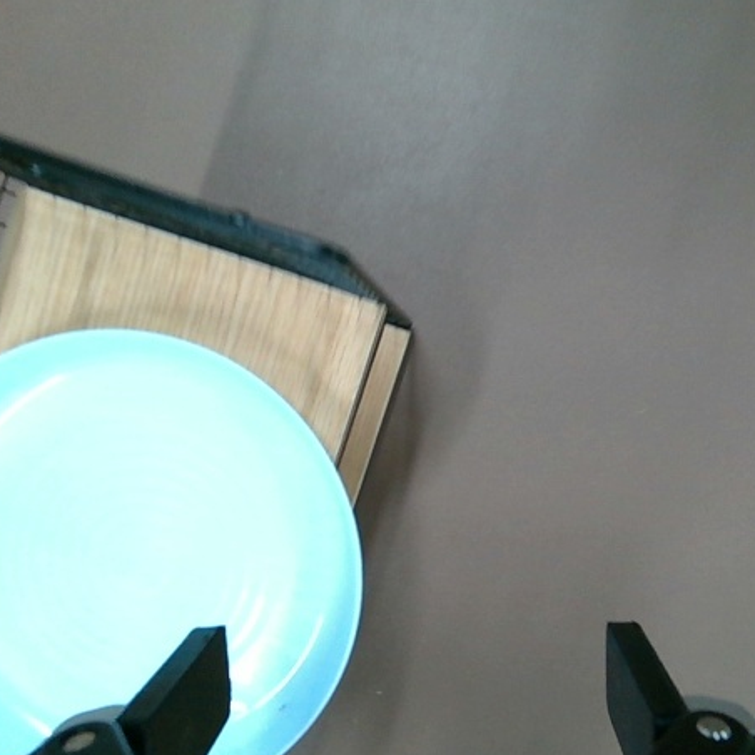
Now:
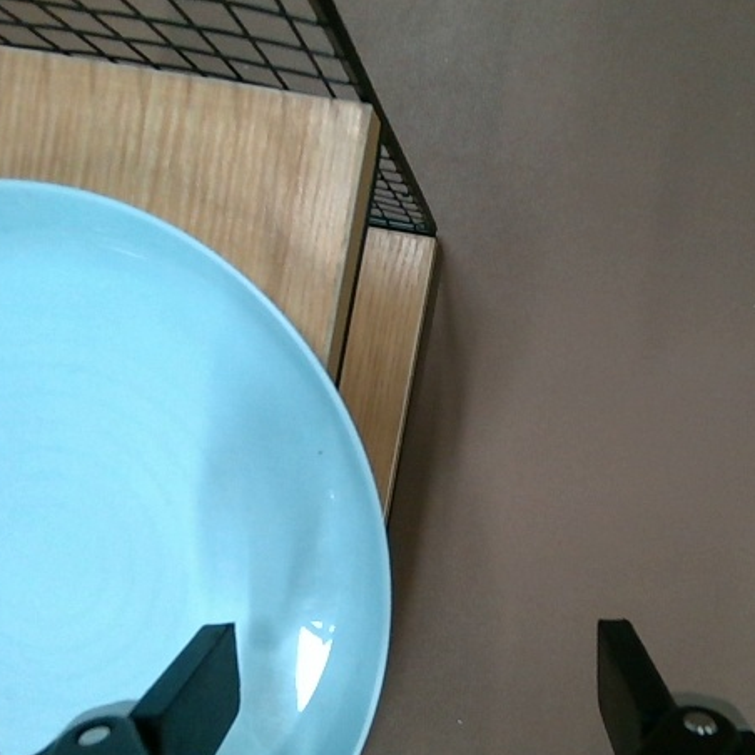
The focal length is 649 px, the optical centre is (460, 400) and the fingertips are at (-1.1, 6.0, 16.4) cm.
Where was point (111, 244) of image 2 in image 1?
[205, 374]
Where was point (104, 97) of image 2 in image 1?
[214, 272]
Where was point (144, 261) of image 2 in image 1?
[231, 387]
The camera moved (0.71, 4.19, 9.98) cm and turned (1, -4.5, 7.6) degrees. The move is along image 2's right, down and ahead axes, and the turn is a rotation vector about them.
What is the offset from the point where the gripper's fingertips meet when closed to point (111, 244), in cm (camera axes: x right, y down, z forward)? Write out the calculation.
Match in image 1: (205, 374)
Lens distortion: small
With the camera's turn undone = (205, 374) rotated by (-1, 4.5, -7.6) degrees = (262, 416)
Parallax in y = 416 - 244 = 172 px
Pixels from centre = 416 - 400 = 16 px
Depth = (focal length * move down - pixels from centre * move ahead) / parallax = (649 * 4.19 - 16 * 9.98) / 172 = (2719.31 - 159.68) / 172 = 2559.63 / 172 = 14.9 cm
Right of the camera = (x - centre x) * depth / focal length = (111 - 460) * 14.9 / 649 = -8.0 cm
Down from the camera = (y - centre y) * depth / focal length = (244 - 400) * 14.9 / 649 = -3.6 cm
Offset = (right, down, depth) - fingertips = (-8.0, -3.6, 14.9) - (-1.1, 6.0, 16.4) = (-6.9, -9.6, -1.5) cm
Would closing now pinch that exact spot? no
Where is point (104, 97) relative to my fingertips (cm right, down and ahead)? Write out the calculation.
Match in image 1: (214, 272)
Lens distortion: small
With the camera's turn undone = (214, 272) rotated by (-1, 4.5, -7.6) degrees = (258, 316)
Parallax in y = 316 - 97 = 219 px
Pixels from centre = 316 - 400 = -84 px
Depth = (focal length * move down - pixels from centre * move ahead) / parallax = (649 * 4.19 - (-84) * 9.98) / 219 = (2719.31 - (-838.32)) / 219 = 3557.63 / 219 = 16.2 cm
Right of the camera ≈ -9.0 cm
Down from the camera ≈ -7.7 cm
Offset = (right, down, depth) - fingertips = (-9.0, -7.7, 16.2) - (-1.1, 6.0, 16.4) = (-7.9, -13.7, -0.2) cm
Would closing now pinch that exact spot? no
